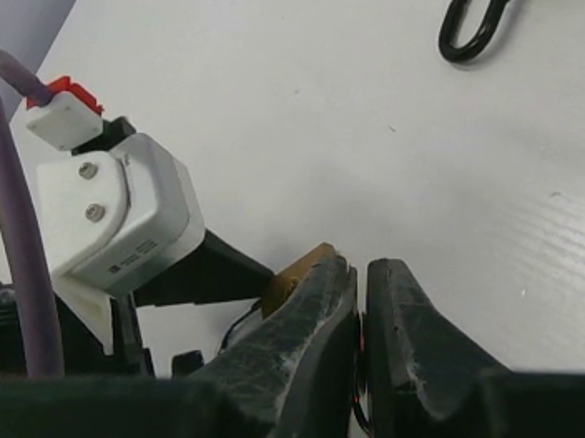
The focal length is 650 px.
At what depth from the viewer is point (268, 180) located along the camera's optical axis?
1.385 ft

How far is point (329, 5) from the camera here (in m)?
0.434

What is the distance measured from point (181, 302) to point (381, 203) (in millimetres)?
120

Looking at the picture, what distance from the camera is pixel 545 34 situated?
0.311 metres

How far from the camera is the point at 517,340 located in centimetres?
27.7

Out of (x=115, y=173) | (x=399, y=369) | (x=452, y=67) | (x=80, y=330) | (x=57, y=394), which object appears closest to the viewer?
(x=57, y=394)

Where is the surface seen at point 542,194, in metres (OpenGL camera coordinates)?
(0.115, 0.011, -0.288)

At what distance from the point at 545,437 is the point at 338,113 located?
0.373m

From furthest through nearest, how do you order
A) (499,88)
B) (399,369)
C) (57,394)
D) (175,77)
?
(175,77) > (499,88) > (399,369) > (57,394)

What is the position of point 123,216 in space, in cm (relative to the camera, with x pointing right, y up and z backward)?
(-5.4, 0.1, -21.8)

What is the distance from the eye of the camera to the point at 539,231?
28.5 cm

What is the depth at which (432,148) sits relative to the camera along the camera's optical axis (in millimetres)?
339

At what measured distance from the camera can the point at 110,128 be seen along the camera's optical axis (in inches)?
9.17

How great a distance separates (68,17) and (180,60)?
0.256 m

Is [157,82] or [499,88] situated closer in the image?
[499,88]

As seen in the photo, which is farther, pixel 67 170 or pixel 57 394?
pixel 67 170

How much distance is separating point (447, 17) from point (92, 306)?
23.7cm

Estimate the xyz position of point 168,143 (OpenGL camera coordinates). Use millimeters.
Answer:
(-93, 59, -513)

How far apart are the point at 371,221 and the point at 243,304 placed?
101mm

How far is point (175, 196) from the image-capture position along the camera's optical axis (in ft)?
0.743

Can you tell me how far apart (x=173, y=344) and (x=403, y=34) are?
243 millimetres

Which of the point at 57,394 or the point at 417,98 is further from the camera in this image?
the point at 417,98

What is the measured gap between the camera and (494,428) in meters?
0.031
